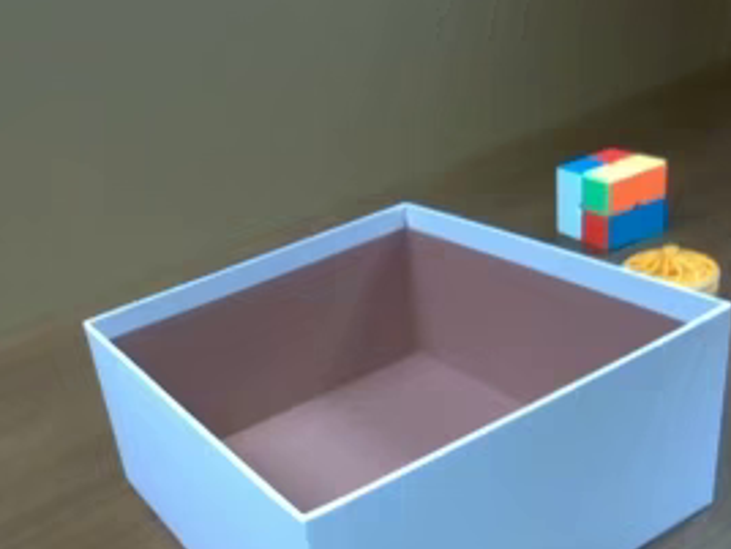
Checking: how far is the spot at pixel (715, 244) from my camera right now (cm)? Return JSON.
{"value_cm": 61.4}

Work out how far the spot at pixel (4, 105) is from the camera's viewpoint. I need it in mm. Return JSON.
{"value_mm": 569}

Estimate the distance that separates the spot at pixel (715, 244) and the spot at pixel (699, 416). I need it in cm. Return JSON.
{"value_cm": 29.0}

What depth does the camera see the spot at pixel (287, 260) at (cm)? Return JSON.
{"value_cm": 44.9}

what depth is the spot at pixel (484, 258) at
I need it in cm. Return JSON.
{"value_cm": 44.3}

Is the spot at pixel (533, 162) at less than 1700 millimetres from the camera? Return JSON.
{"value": true}

